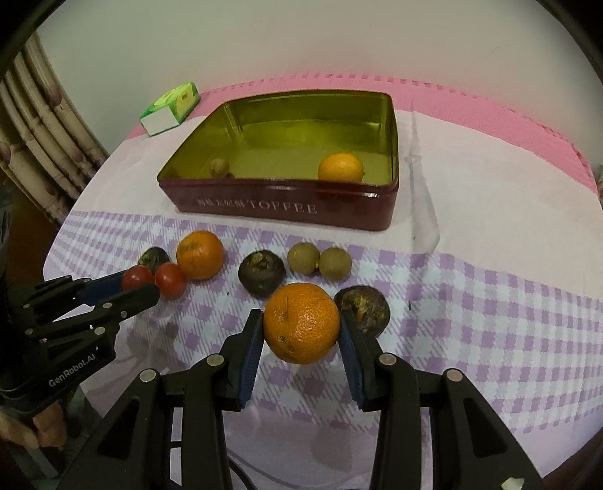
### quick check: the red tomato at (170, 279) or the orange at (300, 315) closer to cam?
the orange

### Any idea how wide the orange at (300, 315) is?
roughly 1.4 inches

